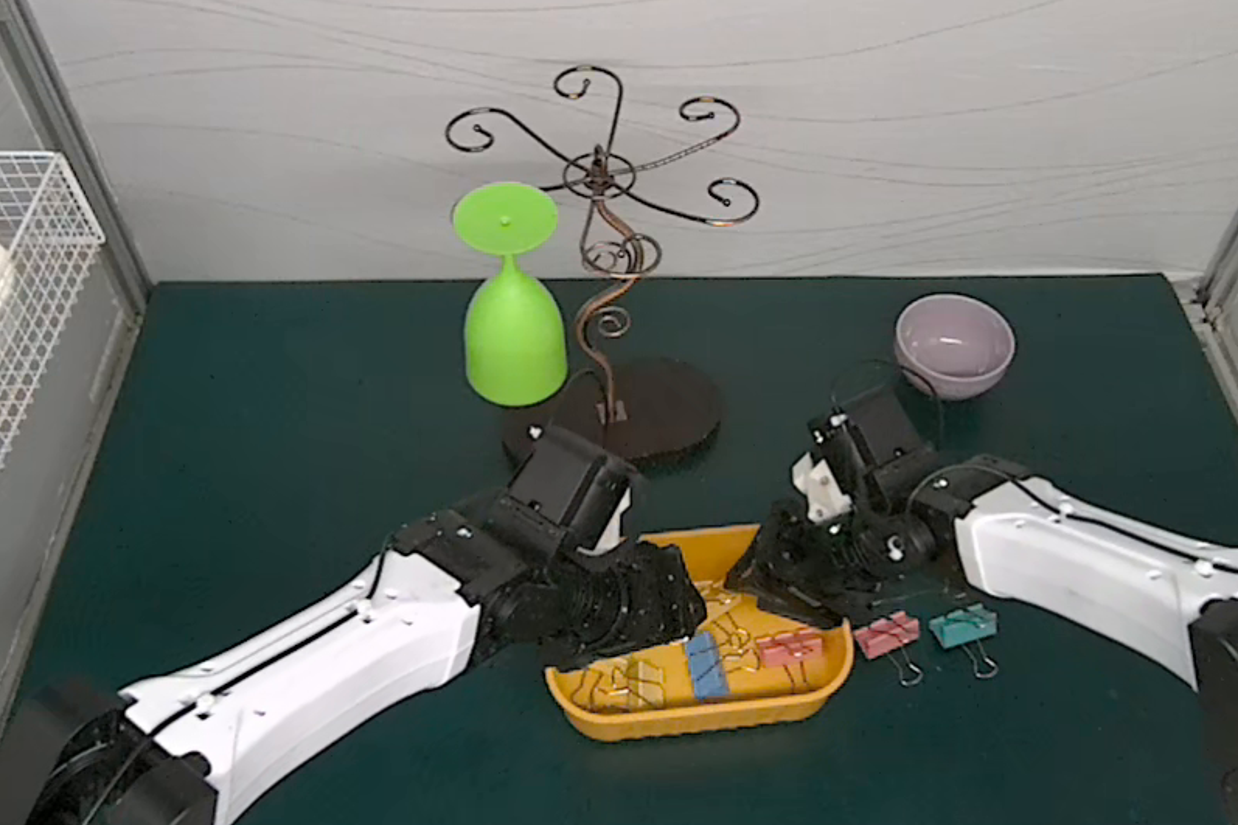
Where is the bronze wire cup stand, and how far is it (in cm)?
(617, 246), 94.8 cm
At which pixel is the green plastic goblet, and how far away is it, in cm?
(516, 347), 88.5 cm
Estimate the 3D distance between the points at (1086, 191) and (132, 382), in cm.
100.4
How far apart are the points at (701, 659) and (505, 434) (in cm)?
30.6
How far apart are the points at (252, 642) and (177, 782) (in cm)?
8.5
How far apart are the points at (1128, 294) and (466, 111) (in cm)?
74.7
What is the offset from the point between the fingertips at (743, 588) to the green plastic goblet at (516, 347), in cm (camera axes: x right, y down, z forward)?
-18.1, -19.5, -4.6
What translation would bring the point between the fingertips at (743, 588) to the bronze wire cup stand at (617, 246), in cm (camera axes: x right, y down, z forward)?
-10.3, -28.2, 1.6
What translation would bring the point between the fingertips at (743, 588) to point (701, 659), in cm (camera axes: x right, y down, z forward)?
-3.4, 6.2, 1.3
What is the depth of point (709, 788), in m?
0.908
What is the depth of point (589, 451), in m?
0.676
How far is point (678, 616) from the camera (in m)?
0.766
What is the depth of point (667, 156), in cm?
88.2
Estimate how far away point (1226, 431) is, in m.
1.146
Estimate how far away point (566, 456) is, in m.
0.679
